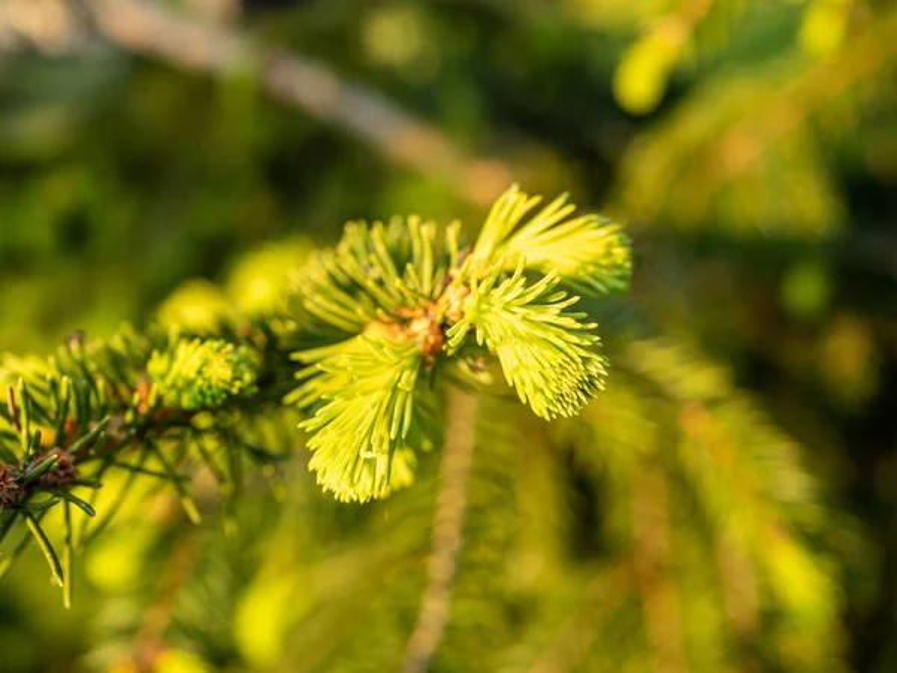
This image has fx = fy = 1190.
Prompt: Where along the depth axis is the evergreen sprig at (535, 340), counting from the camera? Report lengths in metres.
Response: 0.187 m

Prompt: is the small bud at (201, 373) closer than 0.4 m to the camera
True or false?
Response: True

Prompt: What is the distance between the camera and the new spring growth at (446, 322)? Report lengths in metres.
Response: 0.201 m

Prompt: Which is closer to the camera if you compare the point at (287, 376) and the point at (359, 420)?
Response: The point at (359, 420)

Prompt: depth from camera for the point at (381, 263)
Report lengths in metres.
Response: 0.218 m

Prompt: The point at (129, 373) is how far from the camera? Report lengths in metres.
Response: 0.219 m

